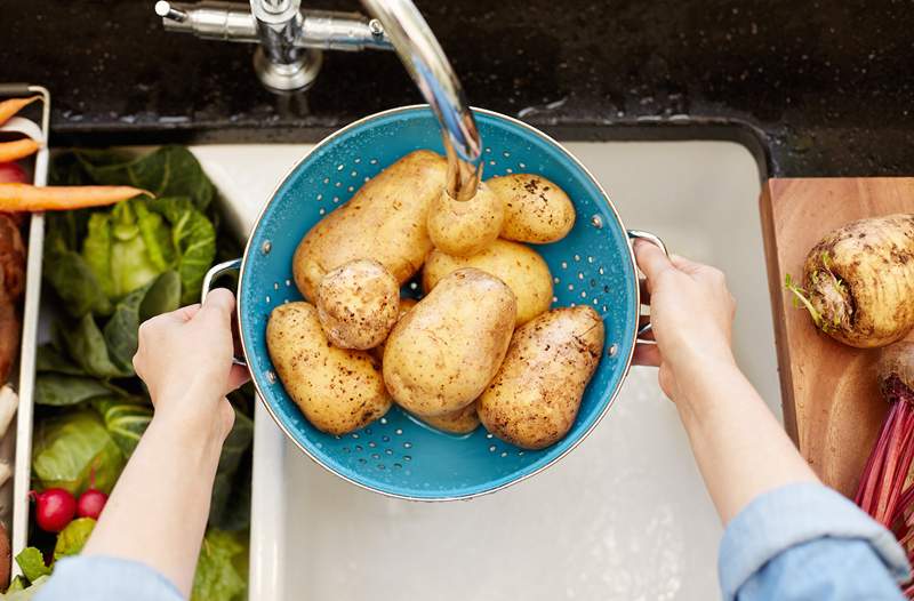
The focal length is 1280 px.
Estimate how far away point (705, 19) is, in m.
0.97
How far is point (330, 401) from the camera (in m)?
0.80
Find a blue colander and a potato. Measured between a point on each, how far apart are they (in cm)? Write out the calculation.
Blue colander: at (567, 259), depth ≈ 87.9 cm
Potato: at (376, 224), depth ≈ 83.6 cm
Difference in the image plane ≈ 13.0 cm
Depth difference = 87.9 − 83.6 = 4.3 cm
Distance = √(difference in the image plane² + depth difference²) = √(13.0² + 4.3²) = 13.7 cm
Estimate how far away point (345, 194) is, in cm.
87.7
